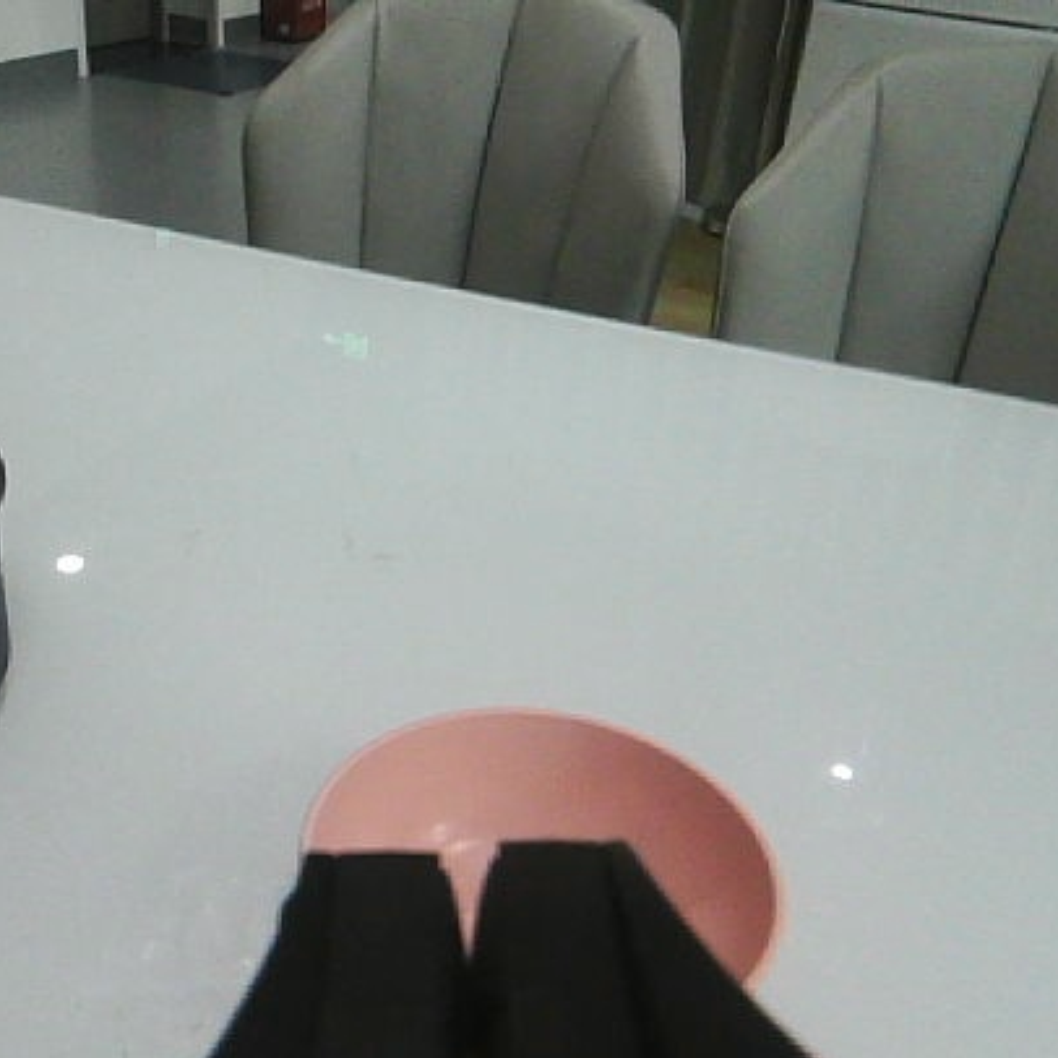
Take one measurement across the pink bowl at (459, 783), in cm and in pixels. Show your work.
Real size ≈ 13.0 cm
Edges: (323, 791), (772, 867)
Apparent size = sqrt((772 - 323)^2 + (867 - 791)^2) = 455 px
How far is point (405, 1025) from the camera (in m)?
0.089
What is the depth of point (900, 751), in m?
0.505
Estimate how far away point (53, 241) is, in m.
0.969
